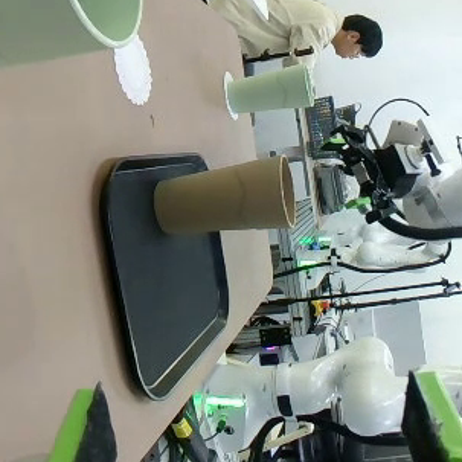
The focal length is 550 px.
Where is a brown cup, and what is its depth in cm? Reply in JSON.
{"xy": [249, 194], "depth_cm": 60.2}
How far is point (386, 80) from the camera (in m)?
3.54
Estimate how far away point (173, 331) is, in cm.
64.5
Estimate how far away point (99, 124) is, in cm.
54.4
